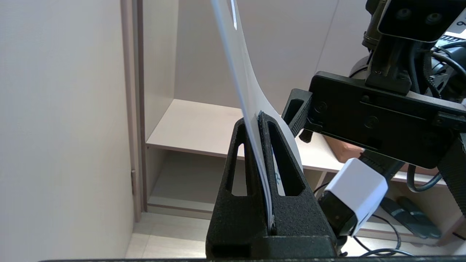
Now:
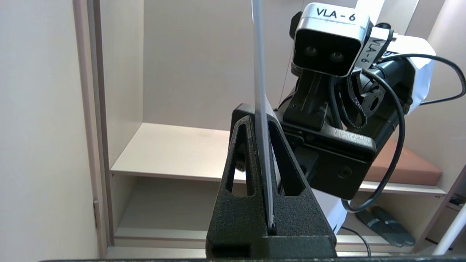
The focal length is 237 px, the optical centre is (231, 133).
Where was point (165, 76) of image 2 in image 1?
[198, 53]
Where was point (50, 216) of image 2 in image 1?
[99, 181]
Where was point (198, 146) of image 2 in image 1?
[227, 125]
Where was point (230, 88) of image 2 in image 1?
[262, 68]
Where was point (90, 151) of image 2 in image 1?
[130, 124]
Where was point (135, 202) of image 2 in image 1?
[165, 174]
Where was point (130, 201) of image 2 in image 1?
[161, 172]
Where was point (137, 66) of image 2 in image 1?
[172, 42]
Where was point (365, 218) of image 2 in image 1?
[389, 208]
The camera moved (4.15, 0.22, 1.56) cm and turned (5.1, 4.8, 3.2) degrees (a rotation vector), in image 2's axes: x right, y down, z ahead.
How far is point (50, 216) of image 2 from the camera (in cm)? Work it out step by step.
In image 1: (99, 181)
Lens distortion: small
Corrected for the turn = (99, 181) rotated by (-5.1, -4.8, -3.2) degrees = (72, 215)
Disparity in x = 72 - 50 = 22 px
Pixels from centre = 72 - 231 = -159 px
Depth = (focal length * move right - pixels from centre * move ahead) / disparity = (237 * 4.15 - (-159) * 1.56) / 22 = (983.55 - (-248.04)) / 22 = 1231.59 / 22 = 56.0 cm
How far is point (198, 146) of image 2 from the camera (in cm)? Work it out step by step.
In image 1: (227, 125)
Lens distortion: small
Corrected for the turn = (227, 125) rotated by (-5.1, -4.8, -3.2) degrees = (207, 147)
Disparity in x = 207 - 198 = 9 px, too small to triangulate
Depth by eye: about 115.0 cm
